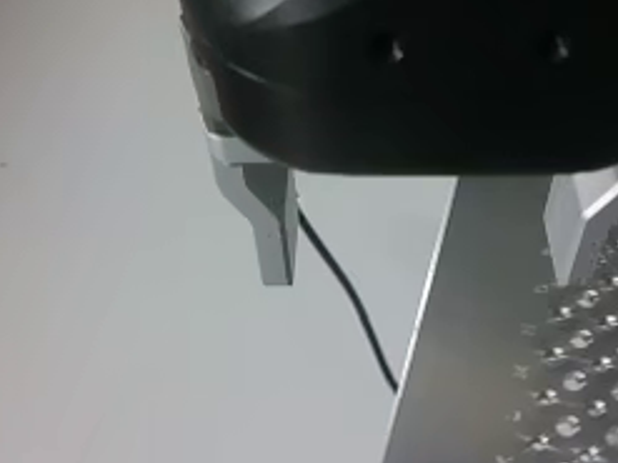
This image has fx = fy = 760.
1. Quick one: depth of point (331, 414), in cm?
Depth: 100.3 cm.
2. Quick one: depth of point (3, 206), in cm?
Depth: 131.3 cm.
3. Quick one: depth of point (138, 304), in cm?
Depth: 115.6 cm.
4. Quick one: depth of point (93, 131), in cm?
Depth: 135.2 cm.
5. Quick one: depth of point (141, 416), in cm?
Depth: 106.7 cm.
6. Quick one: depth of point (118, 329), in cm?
Depth: 114.3 cm.
